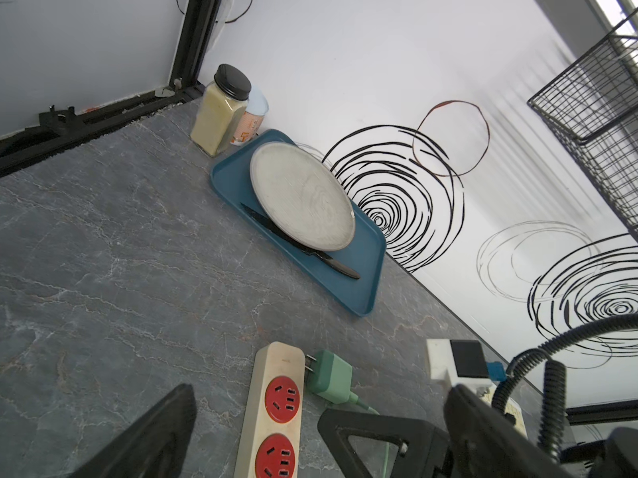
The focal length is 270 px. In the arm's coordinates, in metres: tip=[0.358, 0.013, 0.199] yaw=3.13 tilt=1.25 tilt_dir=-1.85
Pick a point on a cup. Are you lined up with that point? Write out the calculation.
Cup: pixel (254, 115)
Where the gripper would land if it went straight down: (175, 439)
Gap right in the image ≈ -0.025 m, after correcting for the viewing angle (in raw pixels, the point is right of the landing spot)
Gap up in the image ≈ 0.367 m
Image right, in the arm's axes = (cos(yaw), sin(yaw)) = (cos(3.13), sin(3.13)) = (-1.000, 0.012)
Image up, in the arm's axes = (-sin(yaw), cos(yaw)) = (-0.012, -1.000)
Move = gap right × image right + gap up × image up = -0.025 × (-1.000, 0.012) + 0.367 × (-0.012, -1.000) = (0.021, -0.367) m
Goal = tip + move = (0.358, 0.013) + (0.021, -0.367) = (0.379, -0.354) m
Distance to move = √(0.021² + (-0.367)²) = 0.368 m
Lined up (within 0.02 m)? 0.368 ≥ 0.02, so no
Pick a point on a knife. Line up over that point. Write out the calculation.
Knife: pixel (297, 244)
Where the gripper would land if it went straight down: (175, 439)
Gap right in the image ≈ 0.093 m
Gap up in the image ≈ 0.226 m
Image right, in the arm's axes = (cos(yaw), sin(yaw)) = (cos(3.13), sin(3.13)) = (-1.000, 0.012)
Image up, in the arm's axes = (-sin(yaw), cos(yaw)) = (-0.012, -1.000)
Move = gap right × image right + gap up × image up = 0.093 × (-1.000, 0.012) + 0.226 × (-0.012, -1.000) = (-0.096, -0.225) m
Goal = tip + move = (0.358, 0.013) + (-0.096, -0.225) = (0.262, -0.212) m
Distance to move = √((-0.096)² + (-0.225)²) = 0.245 m
Already lined up (within 0.02 m)? 0.245 ≥ 0.02, so no
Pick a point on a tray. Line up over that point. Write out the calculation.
Tray: pixel (359, 265)
Where the gripper would land if it went straight down: (175, 439)
Gap right in the image ≈ 0.221 m
Gap up in the image ≈ 0.246 m
Image right, in the arm's axes = (cos(yaw), sin(yaw)) = (cos(3.13), sin(3.13)) = (-1.000, 0.012)
Image up, in the arm's axes = (-sin(yaw), cos(yaw)) = (-0.012, -1.000)
Move = gap right × image right + gap up × image up = 0.221 × (-1.000, 0.012) + 0.246 × (-0.012, -1.000) = (-0.224, -0.243) m
Goal = tip + move = (0.358, 0.013) + (-0.224, -0.243) = (0.134, -0.230) m
Distance to move = √((-0.224)² + (-0.243)²) = 0.330 m
Already lined up (within 0.02 m)? 0.330 ≥ 0.02, so no
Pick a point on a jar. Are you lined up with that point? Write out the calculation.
Jar: pixel (219, 115)
Where the gripper would land if it went straight down: (175, 439)
Gap right in the image ≈ -0.067 m, after correcting for the viewing angle (in raw pixels, the point is right of the landing spot)
Gap up in the image ≈ 0.310 m
Image right, in the arm's axes = (cos(yaw), sin(yaw)) = (cos(3.13), sin(3.13)) = (-1.000, 0.012)
Image up, in the arm's axes = (-sin(yaw), cos(yaw)) = (-0.012, -1.000)
Move = gap right × image right + gap up × image up = -0.067 × (-1.000, 0.012) + 0.310 × (-0.012, -1.000) = (0.063, -0.311) m
Goal = tip + move = (0.358, 0.013) + (0.063, -0.311) = (0.421, -0.298) m
Distance to move = √(0.063² + (-0.311)²) = 0.317 m
Lined up (within 0.02 m)? 0.317 ≥ 0.02, so no
